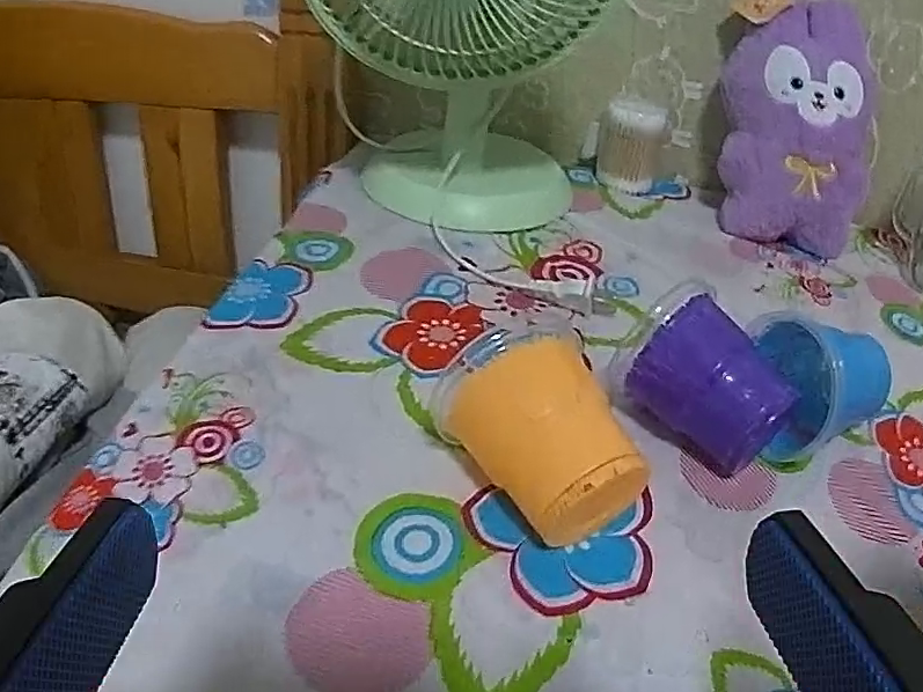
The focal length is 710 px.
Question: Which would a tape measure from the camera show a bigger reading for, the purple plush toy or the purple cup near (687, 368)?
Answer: The purple plush toy

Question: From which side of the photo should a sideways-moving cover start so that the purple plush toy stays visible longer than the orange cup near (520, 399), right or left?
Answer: Left

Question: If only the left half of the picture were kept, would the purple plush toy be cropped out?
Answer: Yes

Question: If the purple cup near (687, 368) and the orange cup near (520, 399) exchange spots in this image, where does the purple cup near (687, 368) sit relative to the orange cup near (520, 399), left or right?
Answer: Left

